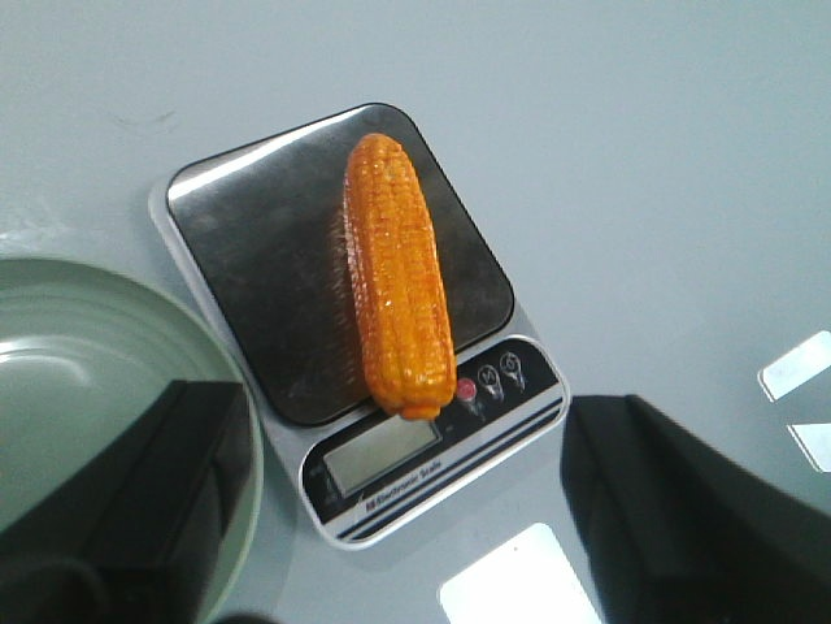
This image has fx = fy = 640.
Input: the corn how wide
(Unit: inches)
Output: 1.6 inches
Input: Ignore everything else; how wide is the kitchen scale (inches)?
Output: 5.3 inches
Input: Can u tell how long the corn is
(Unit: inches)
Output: 5.2 inches
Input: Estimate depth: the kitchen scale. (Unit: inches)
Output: 11.9 inches
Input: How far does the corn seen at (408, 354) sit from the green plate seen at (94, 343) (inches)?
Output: 5.9 inches
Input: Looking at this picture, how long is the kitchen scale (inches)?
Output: 7.6 inches
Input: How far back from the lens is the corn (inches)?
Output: 10.2 inches
